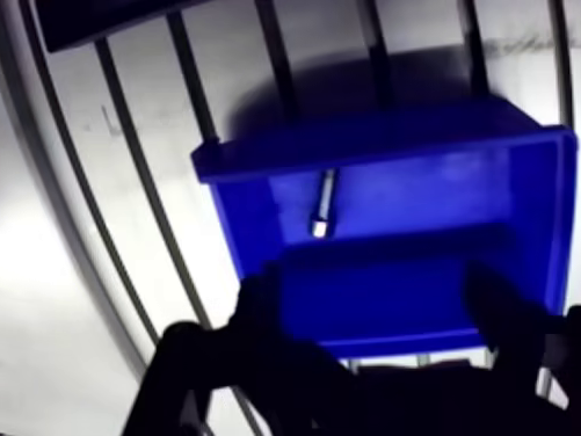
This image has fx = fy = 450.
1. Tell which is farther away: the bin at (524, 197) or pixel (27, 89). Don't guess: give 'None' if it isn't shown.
pixel (27, 89)
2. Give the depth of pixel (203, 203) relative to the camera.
26.7 centimetres
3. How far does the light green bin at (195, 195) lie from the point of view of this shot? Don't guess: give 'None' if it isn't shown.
None
